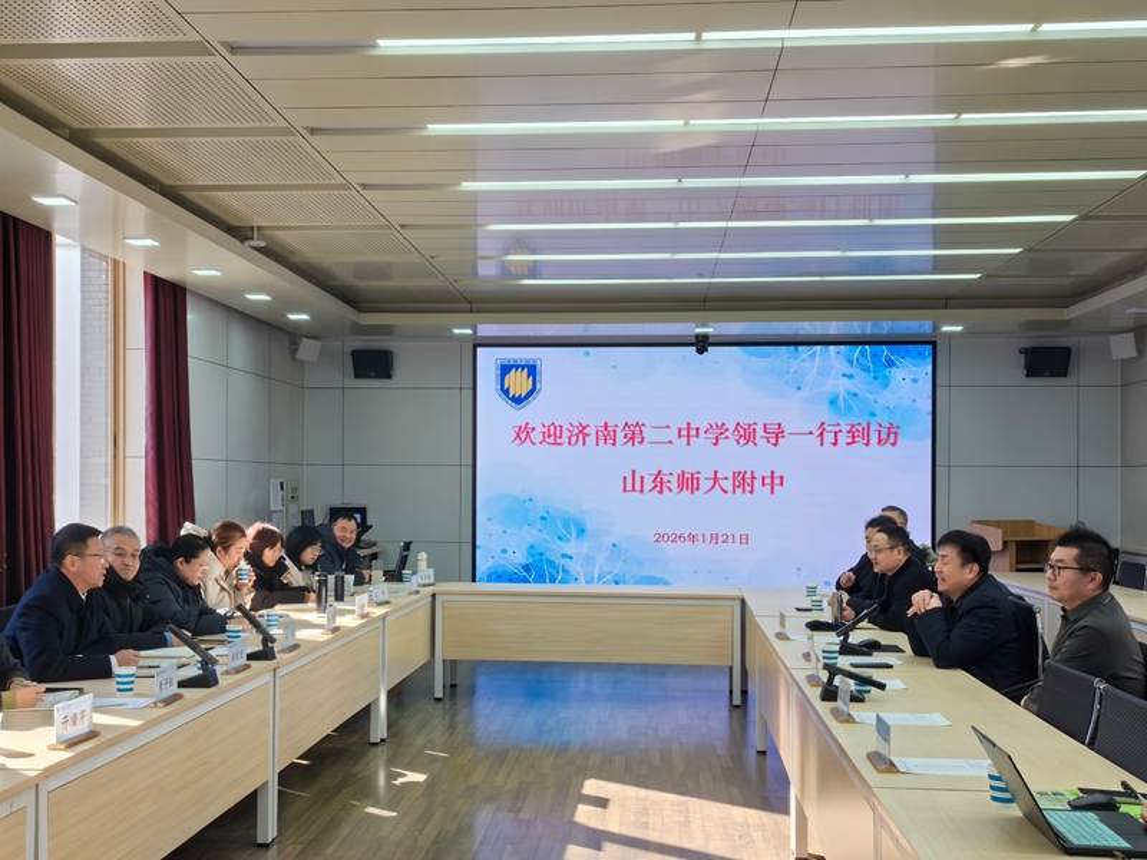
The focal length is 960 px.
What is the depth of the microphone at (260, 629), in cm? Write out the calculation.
Edge pixels: (241, 603), (254, 660)
Physical size across the line of sight ≈ 25.4 cm
Size in the image = √((254 − 241)² + (660 − 603)²) = 58 px
Depth = focal length × physical size ÷ size in the image = 960 × 25.4 ÷ 58 = 420.4 cm
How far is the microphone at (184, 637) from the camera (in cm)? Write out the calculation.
Edge pixels: (176, 625), (187, 687)
Physical size across the line of sight ≈ 24.1 cm
Size in the image = √((187 − 176)² + (687 − 625)²) = 63 px
Depth = focal length × physical size ÷ size in the image = 960 × 24.1 ÷ 63 = 367.2 cm
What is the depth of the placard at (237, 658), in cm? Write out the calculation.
Edge pixels: (236, 639), (236, 673)
Physical size across the line of sight ≈ 13.9 cm
Size in the image = 673 − 639 = 34 px
Depth = focal length × physical size ÷ size in the image = 960 × 13.9 ÷ 34 = 392.5 cm
